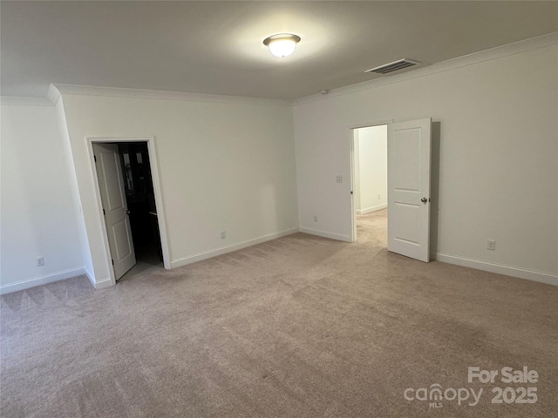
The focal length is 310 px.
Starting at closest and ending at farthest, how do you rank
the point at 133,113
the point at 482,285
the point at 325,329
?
the point at 325,329 → the point at 482,285 → the point at 133,113

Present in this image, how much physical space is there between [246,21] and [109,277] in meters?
3.64

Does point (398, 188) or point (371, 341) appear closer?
point (371, 341)

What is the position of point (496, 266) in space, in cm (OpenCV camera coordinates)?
(267, 71, 376)

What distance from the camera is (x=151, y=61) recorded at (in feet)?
9.96

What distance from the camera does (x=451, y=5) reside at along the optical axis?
2.21m

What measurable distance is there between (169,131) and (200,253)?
77.0 inches

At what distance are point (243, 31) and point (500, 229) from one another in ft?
11.8

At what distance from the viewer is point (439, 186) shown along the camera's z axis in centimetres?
413

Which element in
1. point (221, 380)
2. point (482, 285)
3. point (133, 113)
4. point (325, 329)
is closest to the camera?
point (221, 380)

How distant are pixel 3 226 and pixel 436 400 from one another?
532 cm

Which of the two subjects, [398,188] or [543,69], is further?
[398,188]

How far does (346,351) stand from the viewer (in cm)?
249

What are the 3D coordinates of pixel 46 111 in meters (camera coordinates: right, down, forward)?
(-3.23, -1.37, 4.26)

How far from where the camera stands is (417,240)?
4324 millimetres

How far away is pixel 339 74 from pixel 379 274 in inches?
105

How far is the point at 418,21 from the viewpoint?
96.5 inches

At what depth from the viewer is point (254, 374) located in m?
2.31

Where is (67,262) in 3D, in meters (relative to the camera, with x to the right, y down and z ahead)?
(-3.20, 0.81, 4.63)

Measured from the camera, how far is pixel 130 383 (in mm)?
2307

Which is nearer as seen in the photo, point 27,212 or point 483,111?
point 483,111

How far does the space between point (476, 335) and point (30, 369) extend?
3760 millimetres

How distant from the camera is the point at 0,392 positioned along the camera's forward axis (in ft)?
7.58
